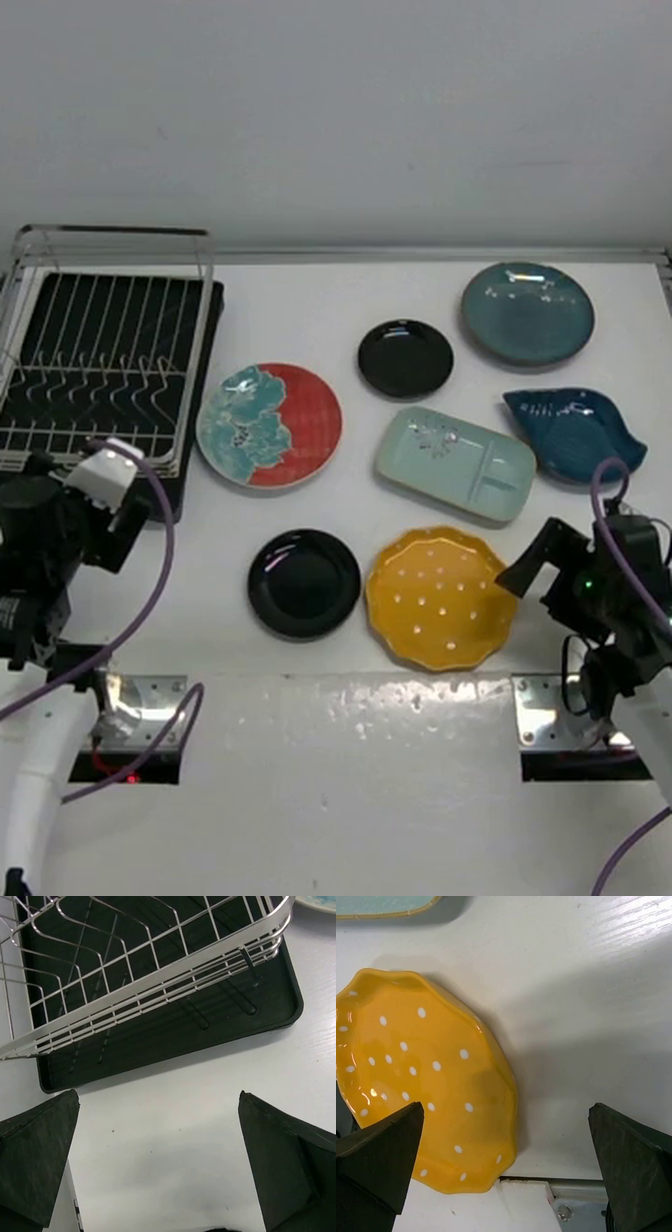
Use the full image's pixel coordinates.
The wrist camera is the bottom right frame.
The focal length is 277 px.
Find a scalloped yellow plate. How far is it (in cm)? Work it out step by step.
Pixel: (422, 1078)
Edge pixels: (338, 993), (513, 1163)
Size in pixels = √((513 - 338)² + (1163 - 993)²) = 244 px
True size ≈ 18.3 cm
Depth = focal length × true size / size in pixels = 277 × 18.3 / 244 = 20.8 cm
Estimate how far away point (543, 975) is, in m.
0.15
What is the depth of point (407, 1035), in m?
0.21
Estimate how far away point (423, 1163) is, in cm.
26.1
